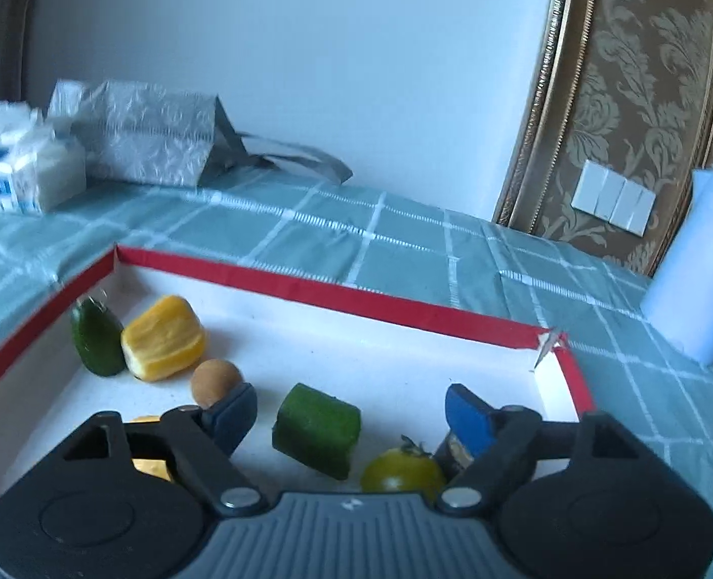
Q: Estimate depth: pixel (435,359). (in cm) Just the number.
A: 23.9
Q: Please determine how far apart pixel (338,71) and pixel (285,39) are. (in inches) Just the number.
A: 4.7
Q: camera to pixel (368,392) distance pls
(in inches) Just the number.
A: 8.2
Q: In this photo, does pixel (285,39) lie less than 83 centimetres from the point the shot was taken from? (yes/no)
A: Yes.
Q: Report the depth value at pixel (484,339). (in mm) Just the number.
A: 245
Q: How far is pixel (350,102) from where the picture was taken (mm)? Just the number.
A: 606
